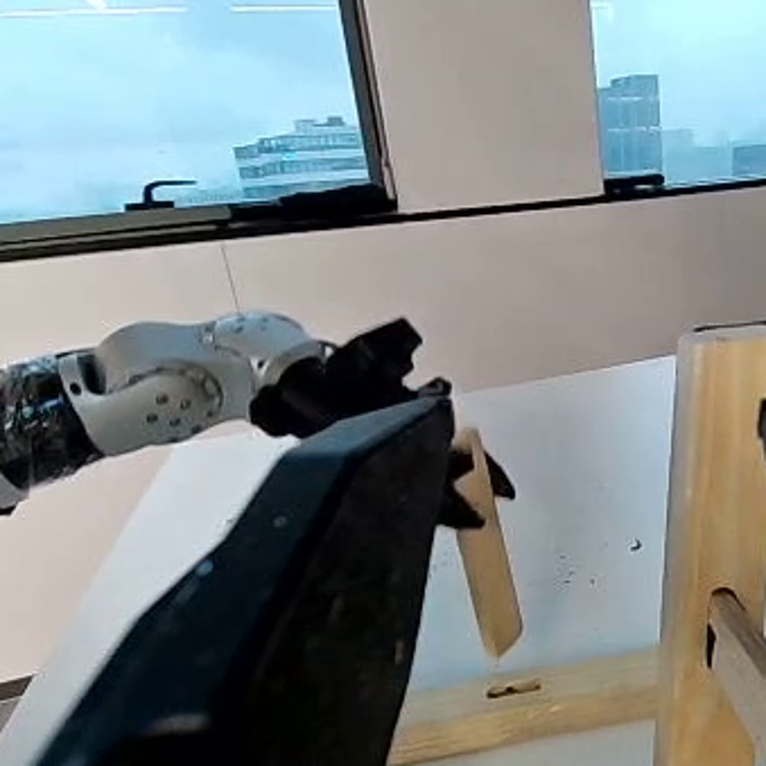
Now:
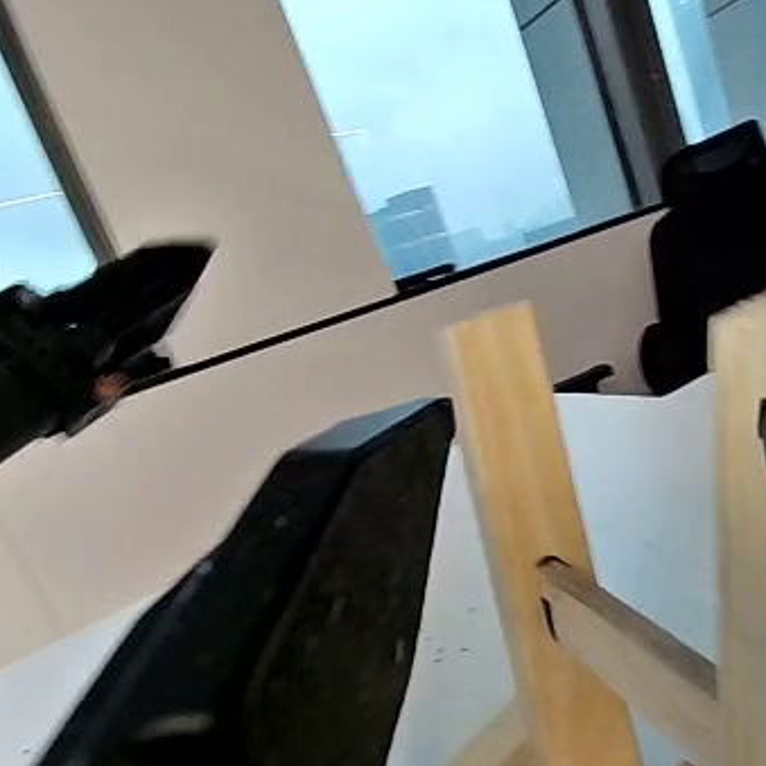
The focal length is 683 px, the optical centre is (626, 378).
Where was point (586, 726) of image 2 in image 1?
[711, 753]
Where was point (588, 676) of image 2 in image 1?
[728, 710]
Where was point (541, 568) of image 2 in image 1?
[714, 597]
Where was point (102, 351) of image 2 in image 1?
moved
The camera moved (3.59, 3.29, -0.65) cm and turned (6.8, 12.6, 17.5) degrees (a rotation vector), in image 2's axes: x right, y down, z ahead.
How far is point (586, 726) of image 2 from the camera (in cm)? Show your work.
In image 1: (711, 753)
Lens distortion: small
With the camera's turn undone = (711, 753) rotated by (-6.8, -12.6, -17.5) degrees = (690, 832)
Parallax in y = 832 - 726 = 106 px
Pixels from centre = 832 - 378 = 454 px
Depth = (focal length × move down - pixels from centre × move ahead) / parallax = (683 × 3.29 - 454 × (-0.65)) / 106 = (2247.07 - (-295.1)) / 106 = 2542.17 / 106 = 24.0 cm
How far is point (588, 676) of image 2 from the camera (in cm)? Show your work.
In image 1: (728, 710)
Lens distortion: small
With the camera's turn undone = (728, 710) rotated by (-6.8, -12.6, -17.5) degrees = (692, 780)
Parallax in x = 692 - 588 = 104 px
Pixels from centre = 692 - 626 = 66 px
Depth = (focal length × move right - pixels from centre × move ahead) / parallax = (683 × 3.59 - 66 × (-0.65)) / 104 = (2451.97 - (-42.9)) / 104 = 2494.87 / 104 = 24.0 cm
